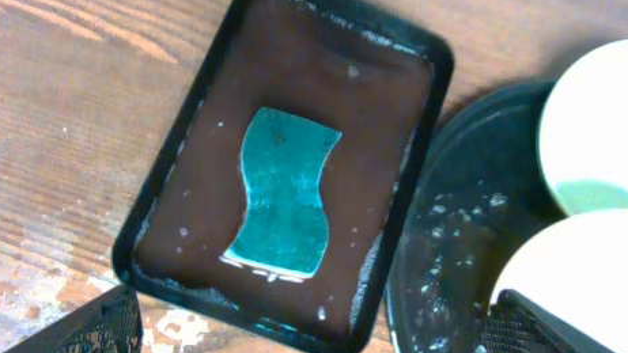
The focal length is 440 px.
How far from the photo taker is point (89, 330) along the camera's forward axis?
0.254 feet

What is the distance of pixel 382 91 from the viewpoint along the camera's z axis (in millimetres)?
381

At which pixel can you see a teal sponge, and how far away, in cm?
(282,190), 34.8 cm

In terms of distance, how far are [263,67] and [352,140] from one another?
0.097 metres

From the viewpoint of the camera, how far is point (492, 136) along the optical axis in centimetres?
39.1

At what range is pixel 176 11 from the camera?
1.195 ft

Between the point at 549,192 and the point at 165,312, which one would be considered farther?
the point at 549,192

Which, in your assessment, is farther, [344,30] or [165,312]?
[344,30]

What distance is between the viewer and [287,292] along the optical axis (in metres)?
0.343

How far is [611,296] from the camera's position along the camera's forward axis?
1.044 feet

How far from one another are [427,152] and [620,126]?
0.196 m

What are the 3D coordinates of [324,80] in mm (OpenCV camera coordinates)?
(9, -82, 372)

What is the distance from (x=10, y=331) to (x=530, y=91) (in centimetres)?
46.0

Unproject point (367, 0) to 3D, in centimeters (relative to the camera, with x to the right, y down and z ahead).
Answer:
(5.0, -16.3, 40.0)

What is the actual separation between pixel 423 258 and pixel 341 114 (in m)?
0.136

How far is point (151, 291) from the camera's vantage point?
1.068 feet

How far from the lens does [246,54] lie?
36.3cm
